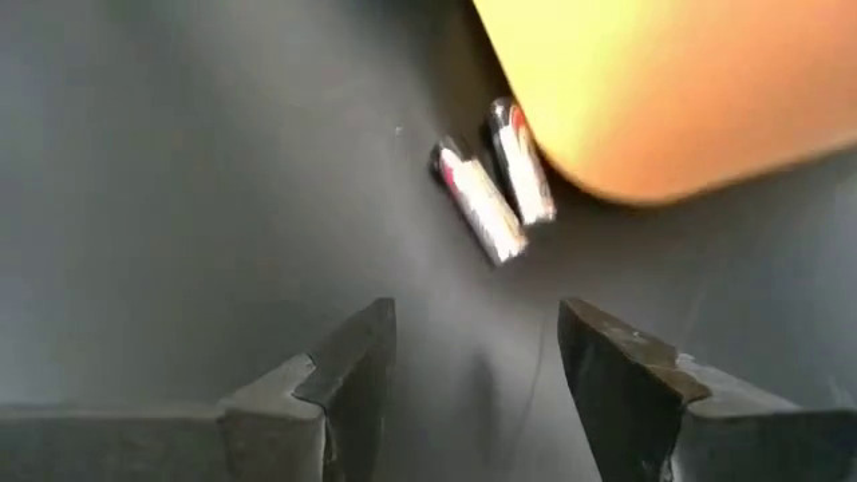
Operator: How wide must the gripper open to fit around the silvery battery @ [522, 173] (centimetres)? Answer in JSON.
Robot: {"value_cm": 1.6}
